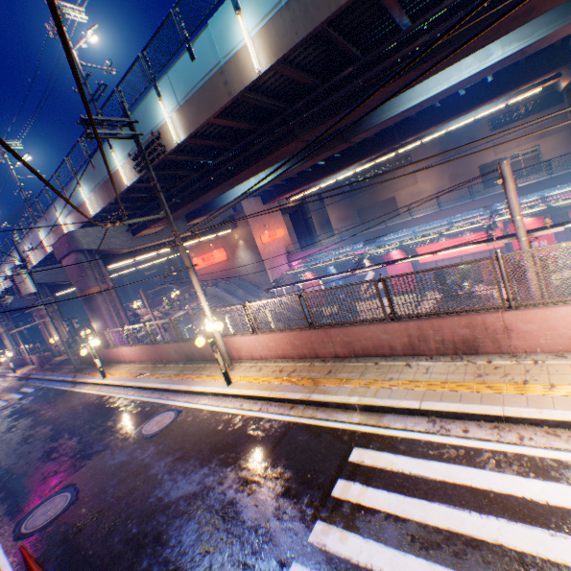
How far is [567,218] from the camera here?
22782 mm

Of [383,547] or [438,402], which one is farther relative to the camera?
[438,402]

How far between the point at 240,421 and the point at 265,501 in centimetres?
293

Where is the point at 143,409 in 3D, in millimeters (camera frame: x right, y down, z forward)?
(-5366, 4660, 11545)

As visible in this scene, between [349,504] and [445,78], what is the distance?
57.8 feet

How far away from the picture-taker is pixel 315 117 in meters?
13.1

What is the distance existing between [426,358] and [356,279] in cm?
2650

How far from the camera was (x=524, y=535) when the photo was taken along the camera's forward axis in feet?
12.6

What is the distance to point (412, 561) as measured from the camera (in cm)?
397

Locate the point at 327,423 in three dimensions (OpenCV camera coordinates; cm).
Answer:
(95, 314, 708)

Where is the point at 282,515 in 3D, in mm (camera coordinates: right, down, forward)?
(-57, 3851, 5216)

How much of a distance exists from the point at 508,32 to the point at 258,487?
1547 centimetres

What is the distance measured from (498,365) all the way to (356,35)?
10965 mm

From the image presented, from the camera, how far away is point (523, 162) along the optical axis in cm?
4043

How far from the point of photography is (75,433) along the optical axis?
11624 millimetres

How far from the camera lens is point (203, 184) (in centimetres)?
1800

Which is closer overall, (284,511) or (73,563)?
(284,511)

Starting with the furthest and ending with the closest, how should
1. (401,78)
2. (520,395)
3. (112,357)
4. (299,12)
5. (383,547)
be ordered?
1. (112,357)
2. (401,78)
3. (299,12)
4. (520,395)
5. (383,547)

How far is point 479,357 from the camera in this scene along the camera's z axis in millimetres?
7077

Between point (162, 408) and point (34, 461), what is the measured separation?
15.1 feet

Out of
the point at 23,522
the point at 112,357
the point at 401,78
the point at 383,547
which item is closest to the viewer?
the point at 383,547

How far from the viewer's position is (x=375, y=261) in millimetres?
32074

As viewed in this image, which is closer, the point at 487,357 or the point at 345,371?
the point at 487,357
